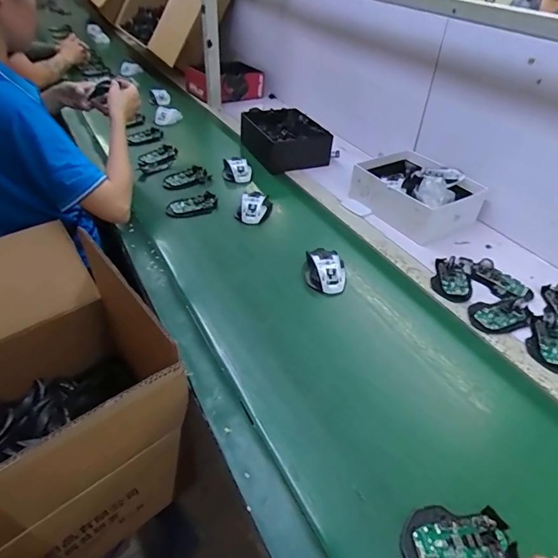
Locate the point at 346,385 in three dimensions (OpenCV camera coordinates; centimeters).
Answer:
(10.1, 15.9, 61.4)

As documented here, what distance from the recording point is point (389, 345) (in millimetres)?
655

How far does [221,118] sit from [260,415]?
1.170m

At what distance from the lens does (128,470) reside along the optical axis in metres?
0.599

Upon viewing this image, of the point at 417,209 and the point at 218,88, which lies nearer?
the point at 417,209

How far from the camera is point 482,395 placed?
23.12 inches

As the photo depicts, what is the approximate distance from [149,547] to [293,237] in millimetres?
959

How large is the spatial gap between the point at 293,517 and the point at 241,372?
212 millimetres

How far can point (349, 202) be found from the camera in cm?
99.3

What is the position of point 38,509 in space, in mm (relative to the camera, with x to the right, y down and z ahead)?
(-296, 283, 507)

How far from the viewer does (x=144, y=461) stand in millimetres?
613

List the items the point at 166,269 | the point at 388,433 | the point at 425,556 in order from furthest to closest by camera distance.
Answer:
the point at 166,269 → the point at 388,433 → the point at 425,556

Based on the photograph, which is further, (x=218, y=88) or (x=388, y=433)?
(x=218, y=88)

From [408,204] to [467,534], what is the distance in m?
0.652

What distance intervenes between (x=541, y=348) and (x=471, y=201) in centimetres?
36.2

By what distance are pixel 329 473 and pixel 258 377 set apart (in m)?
0.167

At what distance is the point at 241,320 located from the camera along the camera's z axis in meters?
0.714

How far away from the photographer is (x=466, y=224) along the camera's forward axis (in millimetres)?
913

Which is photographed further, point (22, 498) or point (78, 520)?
point (78, 520)

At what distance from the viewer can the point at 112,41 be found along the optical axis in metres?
2.147

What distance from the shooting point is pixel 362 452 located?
0.542 meters

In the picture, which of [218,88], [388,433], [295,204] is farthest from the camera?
[218,88]

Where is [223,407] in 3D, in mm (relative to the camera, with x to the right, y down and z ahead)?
(-74, 172, 552)
